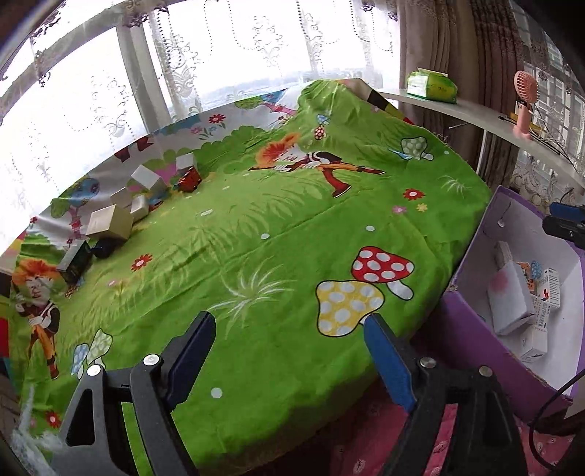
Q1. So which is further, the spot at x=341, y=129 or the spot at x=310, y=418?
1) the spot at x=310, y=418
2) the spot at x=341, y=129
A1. 2

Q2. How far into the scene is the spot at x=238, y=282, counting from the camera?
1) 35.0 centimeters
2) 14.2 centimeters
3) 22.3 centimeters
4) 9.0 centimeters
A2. 3

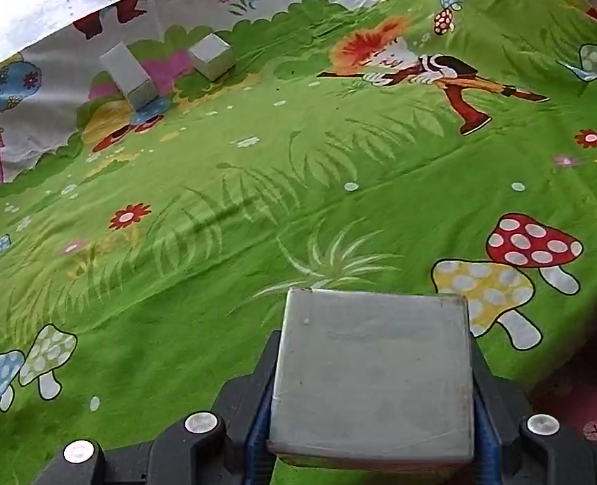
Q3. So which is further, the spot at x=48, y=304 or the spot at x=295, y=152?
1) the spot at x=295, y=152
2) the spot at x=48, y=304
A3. 1

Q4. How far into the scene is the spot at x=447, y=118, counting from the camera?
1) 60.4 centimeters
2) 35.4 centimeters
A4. 2

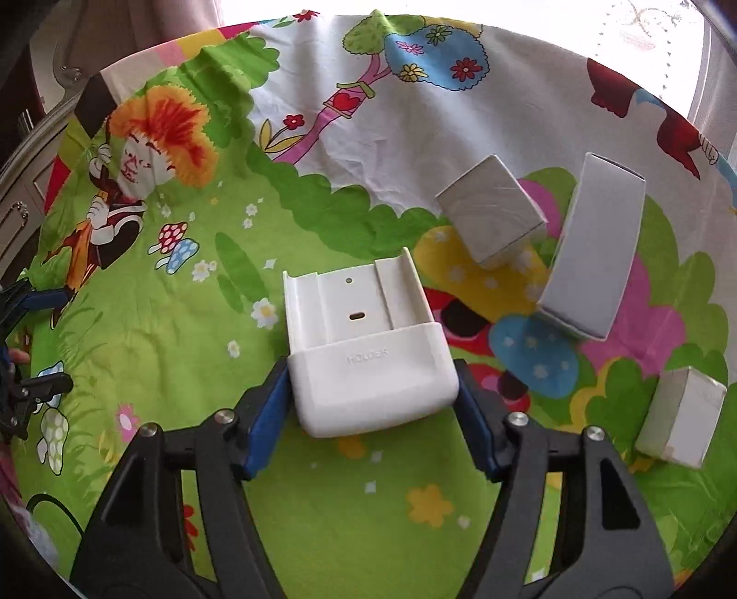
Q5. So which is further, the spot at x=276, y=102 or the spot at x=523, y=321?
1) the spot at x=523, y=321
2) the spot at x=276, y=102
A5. 2

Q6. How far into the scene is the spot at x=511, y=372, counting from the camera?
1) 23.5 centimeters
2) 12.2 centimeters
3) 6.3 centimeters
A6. 2

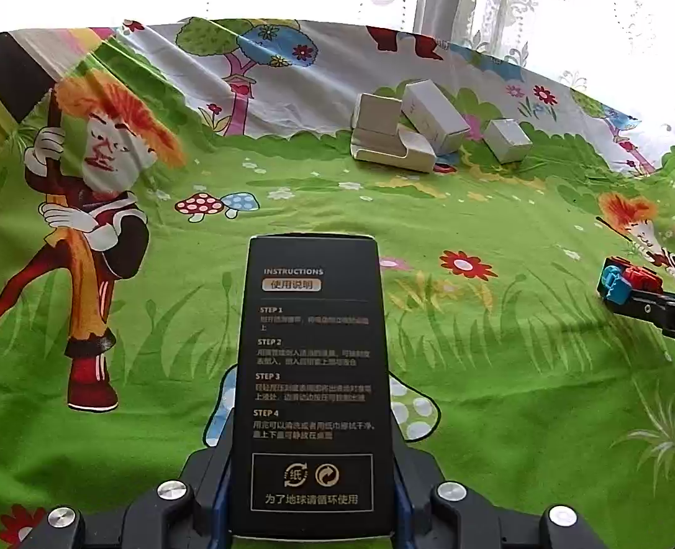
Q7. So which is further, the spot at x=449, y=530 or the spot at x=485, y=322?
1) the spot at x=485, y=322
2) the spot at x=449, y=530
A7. 1

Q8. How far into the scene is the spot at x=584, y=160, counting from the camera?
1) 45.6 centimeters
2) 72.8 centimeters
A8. 1

